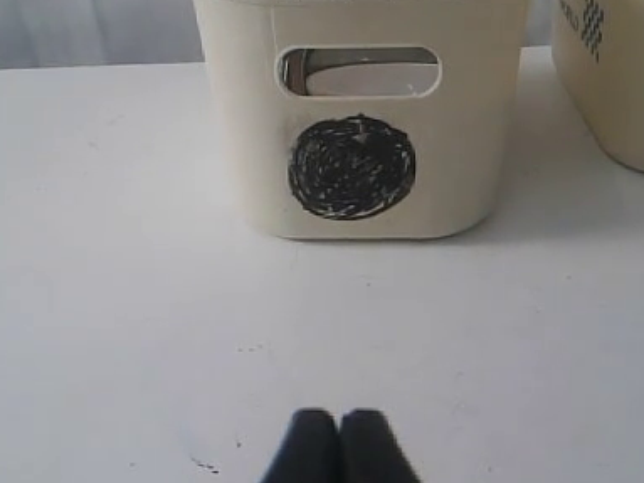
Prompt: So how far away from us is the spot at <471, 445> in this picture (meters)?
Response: 0.340m

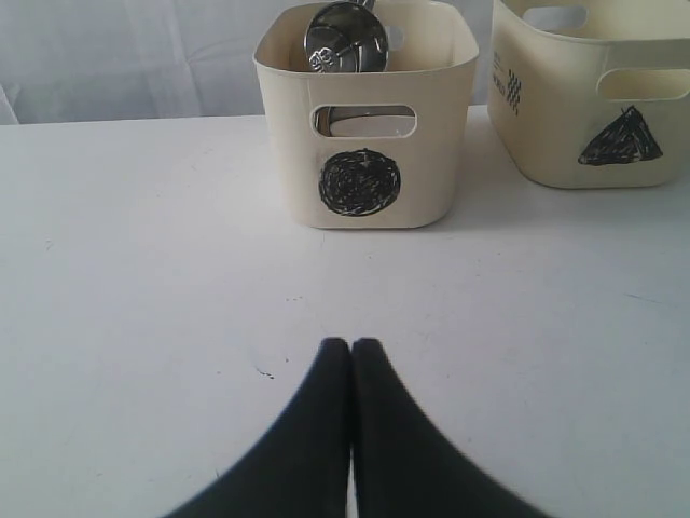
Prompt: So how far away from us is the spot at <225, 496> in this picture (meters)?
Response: 0.063m

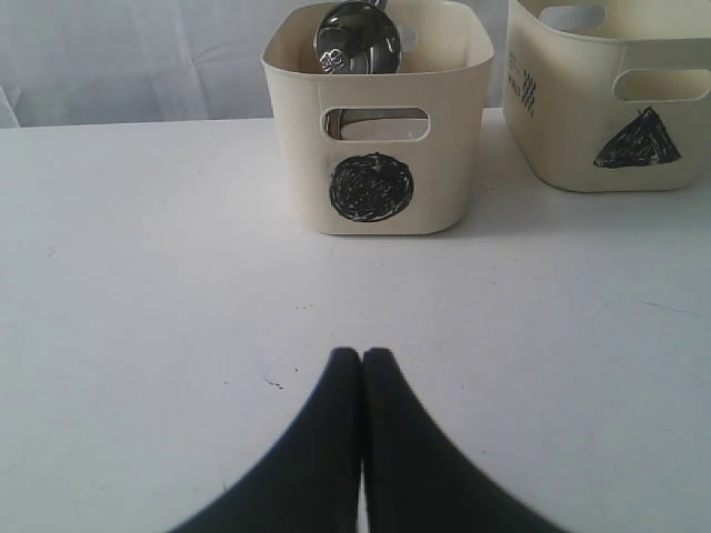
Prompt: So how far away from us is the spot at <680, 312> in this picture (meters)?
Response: 0.379m

